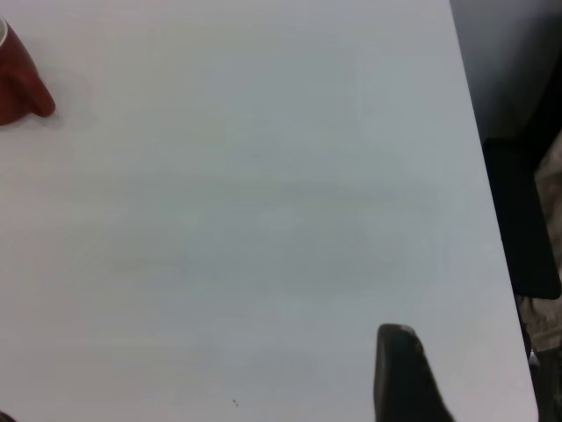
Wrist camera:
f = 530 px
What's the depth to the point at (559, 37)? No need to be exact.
88 centimetres
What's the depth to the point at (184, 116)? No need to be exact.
55 centimetres
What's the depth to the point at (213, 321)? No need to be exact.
45 centimetres
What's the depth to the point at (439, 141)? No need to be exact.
54 centimetres
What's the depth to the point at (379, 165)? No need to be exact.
52 centimetres
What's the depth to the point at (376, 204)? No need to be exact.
50 centimetres
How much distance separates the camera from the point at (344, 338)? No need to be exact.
44 centimetres
